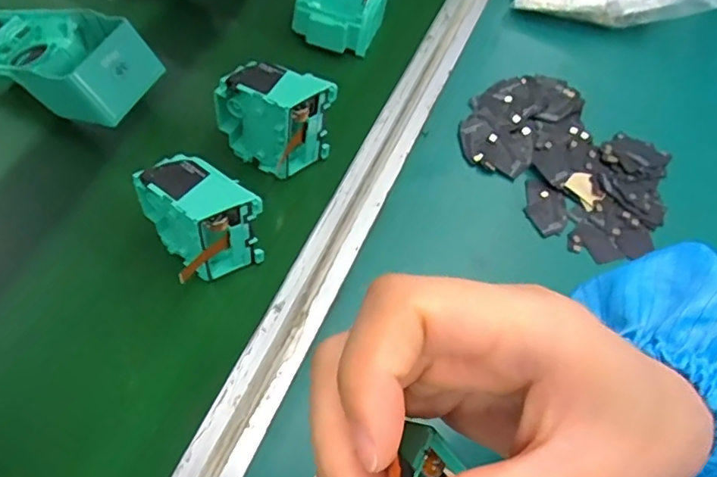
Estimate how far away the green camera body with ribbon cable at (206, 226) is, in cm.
37.3
